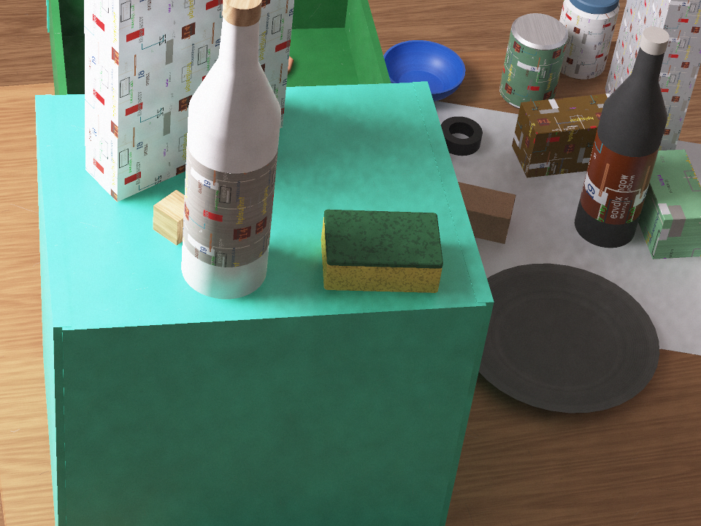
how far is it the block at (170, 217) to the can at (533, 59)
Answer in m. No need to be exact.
0.9 metres
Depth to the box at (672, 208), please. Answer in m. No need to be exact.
2.2 metres
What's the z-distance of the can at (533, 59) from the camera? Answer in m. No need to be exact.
2.4 metres
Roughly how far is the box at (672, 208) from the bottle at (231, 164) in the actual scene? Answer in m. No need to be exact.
0.9 metres
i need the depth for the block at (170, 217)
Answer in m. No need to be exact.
1.7 metres
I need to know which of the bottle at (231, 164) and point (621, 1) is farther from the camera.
point (621, 1)
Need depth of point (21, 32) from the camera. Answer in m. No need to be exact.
3.6 metres
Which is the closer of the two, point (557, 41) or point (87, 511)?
point (87, 511)
